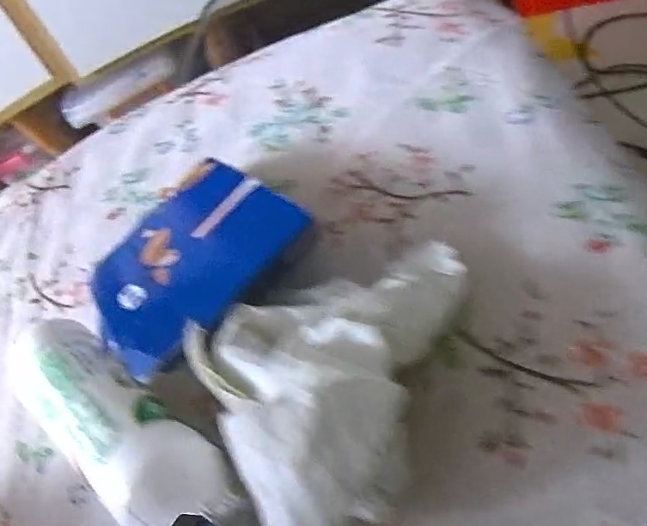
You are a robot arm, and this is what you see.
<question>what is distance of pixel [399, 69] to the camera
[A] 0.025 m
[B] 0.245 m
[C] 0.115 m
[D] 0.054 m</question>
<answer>B</answer>
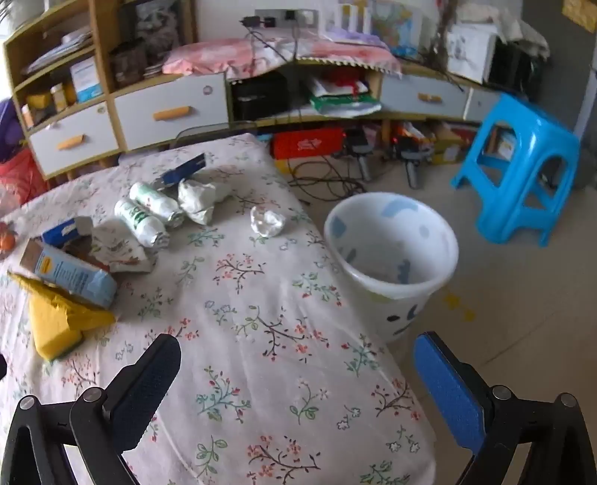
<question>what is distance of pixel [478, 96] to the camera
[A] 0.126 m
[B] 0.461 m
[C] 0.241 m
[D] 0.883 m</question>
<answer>D</answer>
